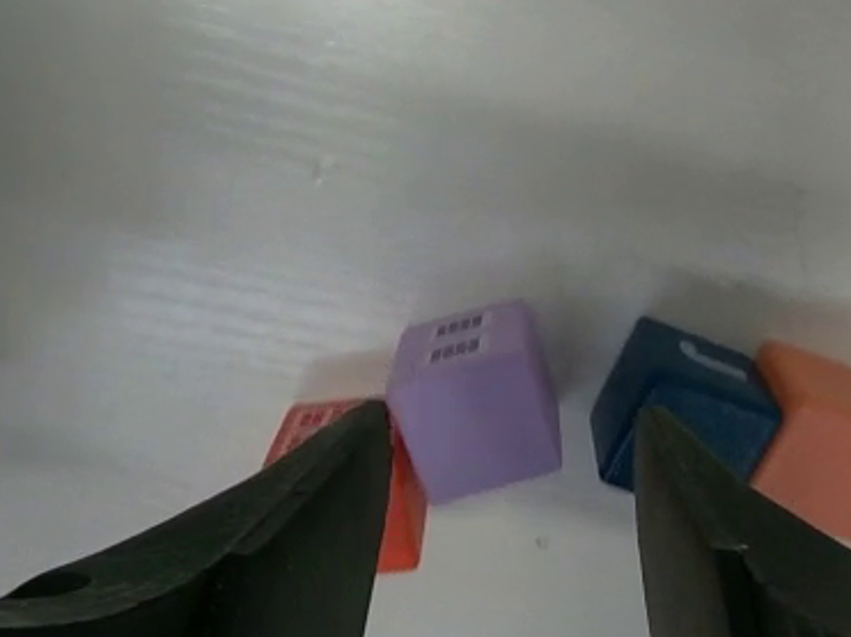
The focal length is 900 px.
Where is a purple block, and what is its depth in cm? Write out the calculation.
Pixel: (469, 395)
Endpoints: (449, 317), (497, 487)
Size in pixels = sqrt((497 - 449)^2 + (487 - 317)^2) = 177 px
Real size: about 3.9 cm
Distance from the camera = focal length * real size / size in pixels = 900 * 3.9 / 177 = 19.8 cm
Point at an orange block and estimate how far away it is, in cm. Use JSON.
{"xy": [840, 447], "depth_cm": 18.9}
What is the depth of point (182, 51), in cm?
18.3
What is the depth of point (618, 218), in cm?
19.9
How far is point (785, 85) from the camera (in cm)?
18.9
